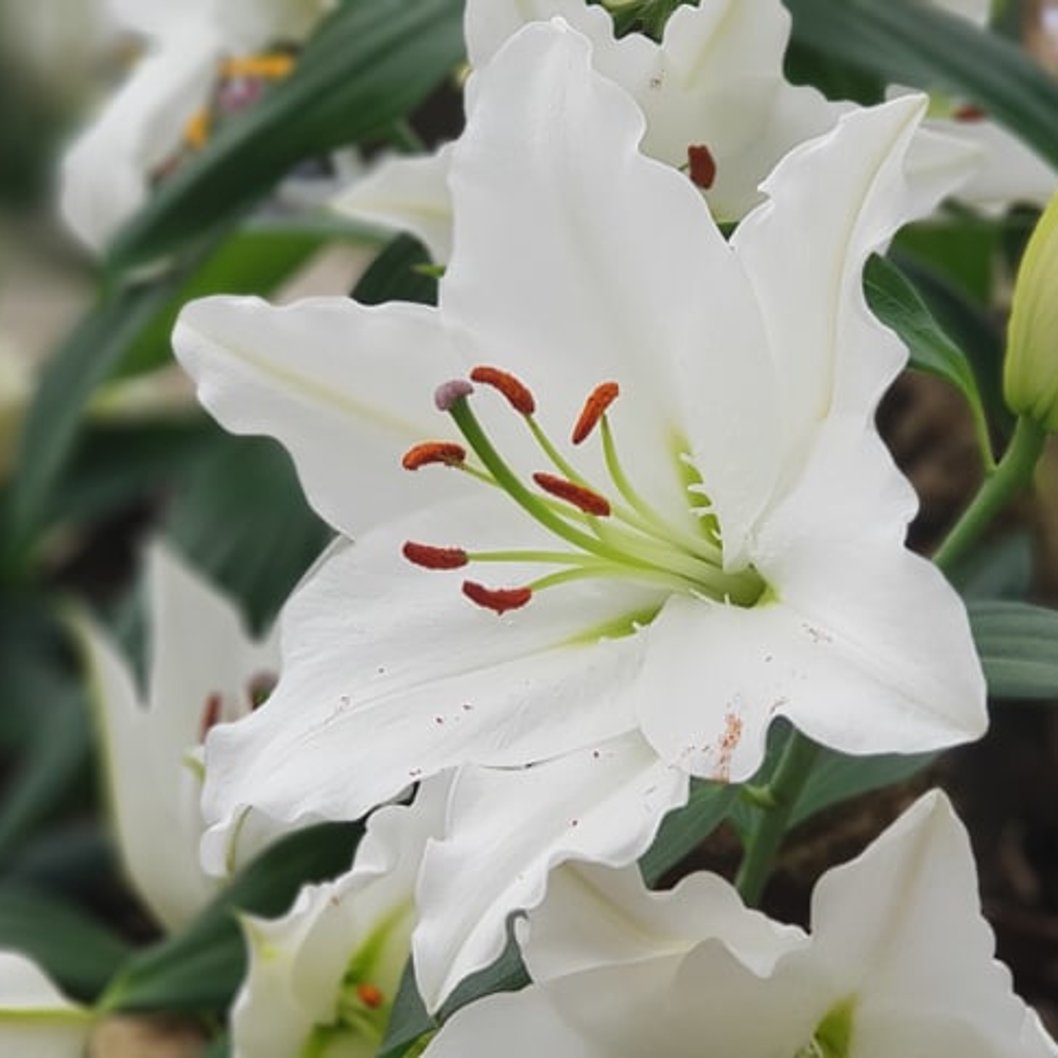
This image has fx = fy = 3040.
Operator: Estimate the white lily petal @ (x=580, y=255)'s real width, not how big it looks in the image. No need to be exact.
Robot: About 5 centimetres.
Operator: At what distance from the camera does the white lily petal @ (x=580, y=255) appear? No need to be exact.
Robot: It's roughly 58 centimetres from the lens.
